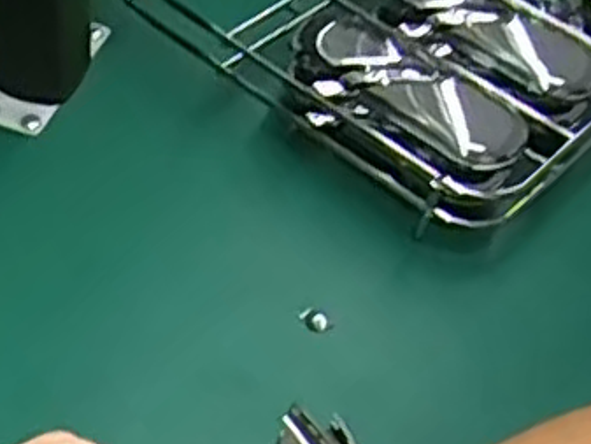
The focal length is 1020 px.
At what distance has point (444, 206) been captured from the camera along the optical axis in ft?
1.741

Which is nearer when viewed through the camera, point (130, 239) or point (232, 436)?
point (232, 436)

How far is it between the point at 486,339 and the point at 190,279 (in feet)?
0.673

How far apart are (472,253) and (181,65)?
0.191 meters

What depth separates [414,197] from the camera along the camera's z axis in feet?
1.754

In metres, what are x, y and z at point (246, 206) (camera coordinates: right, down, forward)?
(-0.026, -0.008, 0.548)

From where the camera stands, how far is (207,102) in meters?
0.574

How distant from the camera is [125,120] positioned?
56.1cm

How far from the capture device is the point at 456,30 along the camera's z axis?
0.603 m

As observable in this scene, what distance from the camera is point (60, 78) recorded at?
1.777 ft

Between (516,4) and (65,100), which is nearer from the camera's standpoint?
(65,100)

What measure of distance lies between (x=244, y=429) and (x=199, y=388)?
50 mm

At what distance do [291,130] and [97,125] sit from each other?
0.107m

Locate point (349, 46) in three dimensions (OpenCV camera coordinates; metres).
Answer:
(0.030, -0.100, 0.604)

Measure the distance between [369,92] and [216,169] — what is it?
0.294 feet

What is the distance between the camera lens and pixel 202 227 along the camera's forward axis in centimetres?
54.9

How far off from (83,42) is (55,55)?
42mm

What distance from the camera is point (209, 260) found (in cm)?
54.4

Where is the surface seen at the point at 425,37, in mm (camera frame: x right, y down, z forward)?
(72, -103, 599)

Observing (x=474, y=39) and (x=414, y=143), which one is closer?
(x=414, y=143)

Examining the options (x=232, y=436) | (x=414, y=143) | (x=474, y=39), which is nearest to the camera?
(x=232, y=436)

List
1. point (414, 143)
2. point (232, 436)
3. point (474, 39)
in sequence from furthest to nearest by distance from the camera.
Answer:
1. point (474, 39)
2. point (414, 143)
3. point (232, 436)

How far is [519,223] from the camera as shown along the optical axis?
1.976ft
